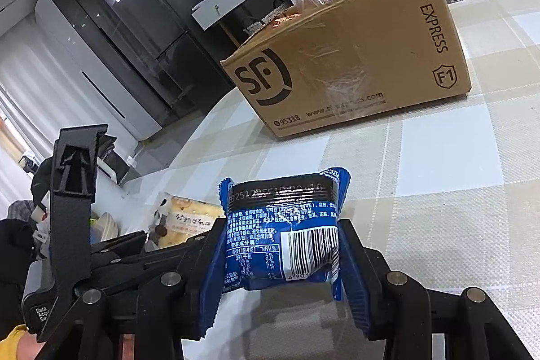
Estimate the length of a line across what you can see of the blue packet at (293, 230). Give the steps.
True size ≈ 4.3 cm
Edge pixels: (227, 226), (337, 233)
Size in the image = sqrt((337 - 227)^2 + (233 - 226)^2) = 110 px
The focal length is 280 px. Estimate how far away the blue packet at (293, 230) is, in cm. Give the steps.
Distance = focal length * true size / size in the image = 280 * 4.3 / 110 = 10.9 cm
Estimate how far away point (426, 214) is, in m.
0.16
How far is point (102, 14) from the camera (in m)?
2.05
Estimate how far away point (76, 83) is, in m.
2.92
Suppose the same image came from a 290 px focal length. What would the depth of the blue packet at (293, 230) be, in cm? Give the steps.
Distance = focal length * true size / size in the image = 290 * 4.3 / 110 = 11.3 cm
